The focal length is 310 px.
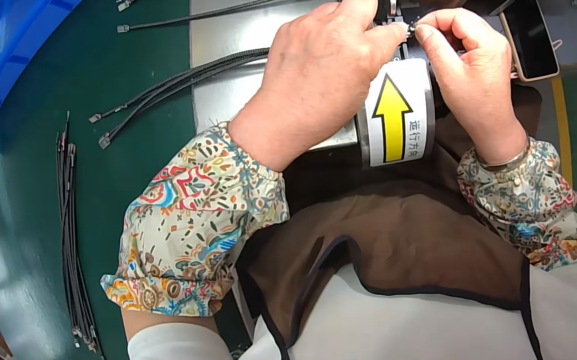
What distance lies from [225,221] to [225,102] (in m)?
0.113

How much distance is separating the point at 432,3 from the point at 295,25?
0.139 meters

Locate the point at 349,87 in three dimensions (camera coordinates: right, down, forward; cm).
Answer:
(3.6, -5.6, 17.8)

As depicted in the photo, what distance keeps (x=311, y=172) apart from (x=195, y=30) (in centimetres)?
31.5

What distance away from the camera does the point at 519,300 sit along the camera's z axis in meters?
0.155

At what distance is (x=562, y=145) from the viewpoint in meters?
0.903

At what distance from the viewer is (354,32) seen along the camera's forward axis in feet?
0.557

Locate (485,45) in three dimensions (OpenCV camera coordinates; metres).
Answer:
(0.139, -0.098, 0.173)

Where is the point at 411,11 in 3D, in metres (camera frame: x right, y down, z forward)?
(0.107, -0.156, 0.235)

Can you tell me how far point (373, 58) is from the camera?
0.170 m

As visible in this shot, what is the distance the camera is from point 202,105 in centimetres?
27.9

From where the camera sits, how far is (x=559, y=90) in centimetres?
86.7

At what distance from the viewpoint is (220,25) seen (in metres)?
0.263

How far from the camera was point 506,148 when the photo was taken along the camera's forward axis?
0.199m

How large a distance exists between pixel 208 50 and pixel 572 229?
40.6cm

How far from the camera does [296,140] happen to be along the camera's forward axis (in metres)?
0.201
